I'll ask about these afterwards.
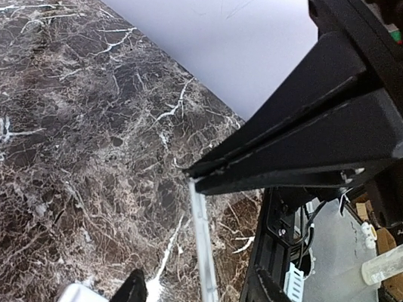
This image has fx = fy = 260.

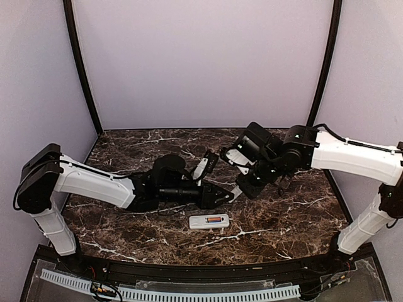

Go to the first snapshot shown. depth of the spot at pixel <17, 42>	29 cm
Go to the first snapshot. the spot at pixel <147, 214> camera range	28 cm
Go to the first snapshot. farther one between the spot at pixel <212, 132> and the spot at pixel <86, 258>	the spot at pixel <212, 132>
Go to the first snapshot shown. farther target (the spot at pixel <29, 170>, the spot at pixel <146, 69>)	the spot at pixel <146, 69>
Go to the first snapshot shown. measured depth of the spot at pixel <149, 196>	30 cm
